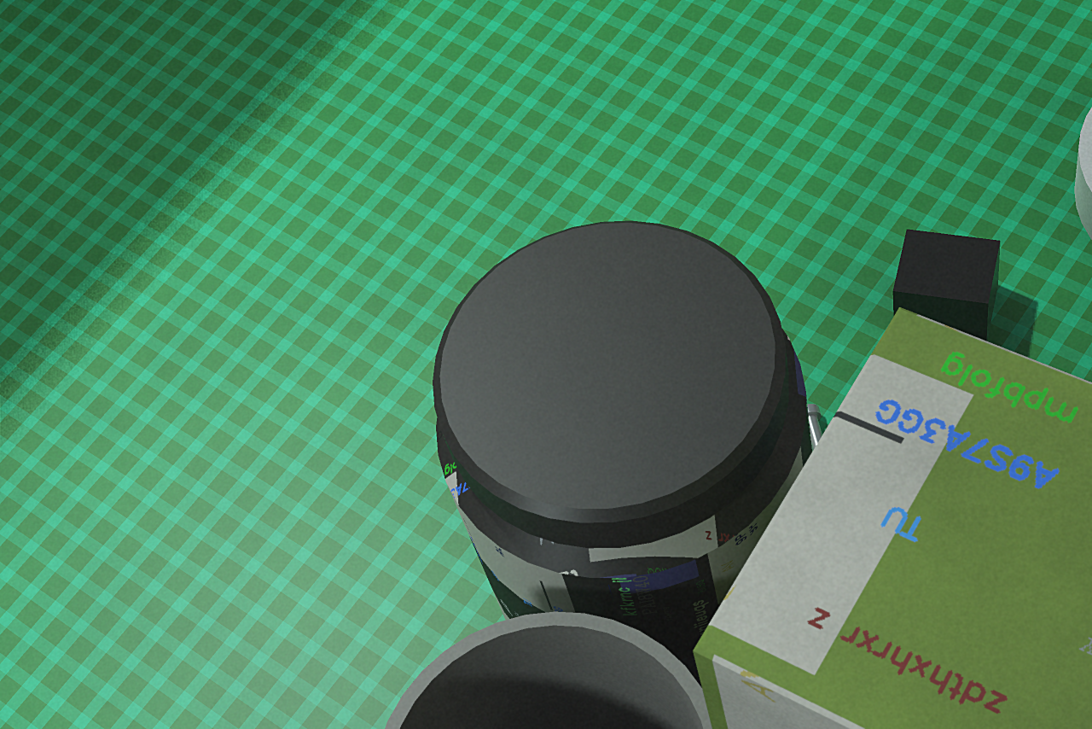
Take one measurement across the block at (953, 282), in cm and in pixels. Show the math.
Actual size ≈ 2.7 cm
Edge pixels: (897, 272), (996, 291)
Size in pixels = √((996 - 897)² + (291 - 272)²) = 101 px
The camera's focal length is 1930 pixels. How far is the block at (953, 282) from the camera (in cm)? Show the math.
Depth = focal length × actual size / size in pixels = 1930 × 2.7 / 101 = 51.6 cm
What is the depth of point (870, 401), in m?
0.326
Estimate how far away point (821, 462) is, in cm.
32.1
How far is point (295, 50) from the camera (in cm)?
64.0
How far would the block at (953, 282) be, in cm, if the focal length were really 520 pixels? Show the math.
Depth = focal length × actual size / size in pixels = 520 × 2.7 / 101 = 13.9 cm
